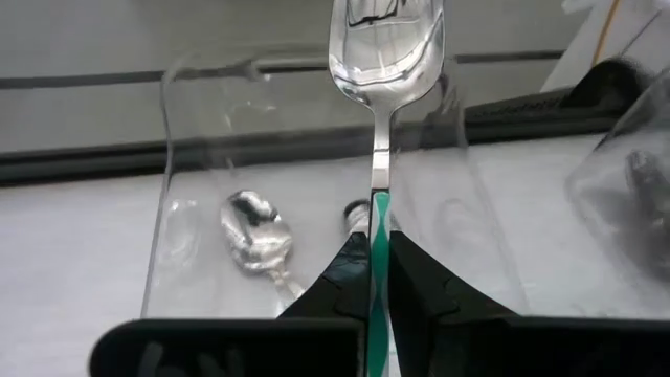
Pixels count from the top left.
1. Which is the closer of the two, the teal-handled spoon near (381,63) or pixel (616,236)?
the teal-handled spoon near (381,63)
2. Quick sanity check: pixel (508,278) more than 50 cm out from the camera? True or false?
false
